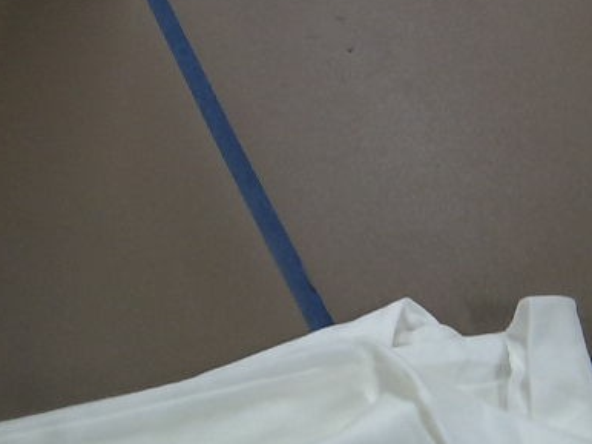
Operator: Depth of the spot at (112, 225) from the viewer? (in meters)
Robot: Somewhere near 0.32 meters.
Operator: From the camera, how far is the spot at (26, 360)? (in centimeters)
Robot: 30 centimeters.
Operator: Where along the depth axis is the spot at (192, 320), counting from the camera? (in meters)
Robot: That's 0.29 meters.
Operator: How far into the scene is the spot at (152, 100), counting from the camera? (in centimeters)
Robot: Its depth is about 35 centimeters.
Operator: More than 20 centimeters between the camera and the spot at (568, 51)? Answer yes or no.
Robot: Yes.
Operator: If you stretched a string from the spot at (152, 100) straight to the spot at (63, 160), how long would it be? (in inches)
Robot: Somewhere around 2 inches.
